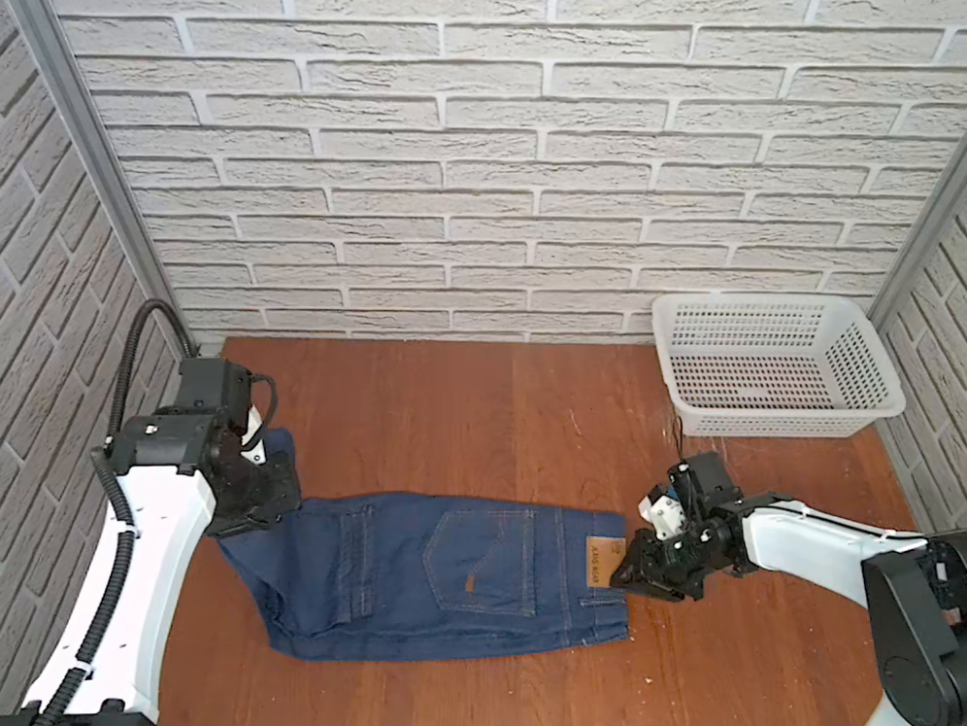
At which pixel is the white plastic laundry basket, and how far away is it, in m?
(739, 365), 1.230 m
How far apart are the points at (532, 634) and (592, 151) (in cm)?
67.3
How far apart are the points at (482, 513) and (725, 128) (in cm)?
63.3
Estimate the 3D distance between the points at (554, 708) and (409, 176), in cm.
75.6
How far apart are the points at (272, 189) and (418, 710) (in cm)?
76.0
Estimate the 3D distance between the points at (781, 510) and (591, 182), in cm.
59.0
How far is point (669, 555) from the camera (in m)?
0.842
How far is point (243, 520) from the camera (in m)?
0.703
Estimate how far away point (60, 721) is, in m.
0.396
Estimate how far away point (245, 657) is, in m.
0.890
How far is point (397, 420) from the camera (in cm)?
115.1
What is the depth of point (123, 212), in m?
1.025
